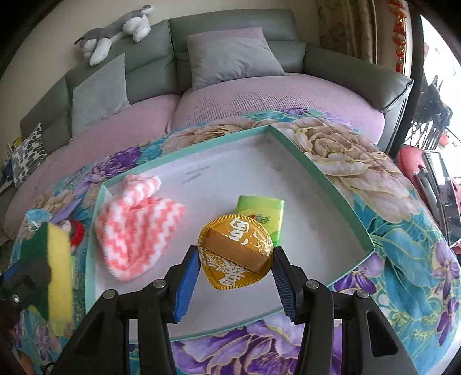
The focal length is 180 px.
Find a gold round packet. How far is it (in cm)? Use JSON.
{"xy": [236, 247], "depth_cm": 11.0}
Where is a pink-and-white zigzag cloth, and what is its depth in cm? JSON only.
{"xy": [135, 226], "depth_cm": 17.3}
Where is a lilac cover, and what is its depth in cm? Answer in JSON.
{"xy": [293, 90], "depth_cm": 46.5}
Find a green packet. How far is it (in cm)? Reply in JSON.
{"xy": [266, 210], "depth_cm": 16.7}
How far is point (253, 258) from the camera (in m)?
0.109
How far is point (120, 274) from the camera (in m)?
0.142
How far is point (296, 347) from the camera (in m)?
0.106
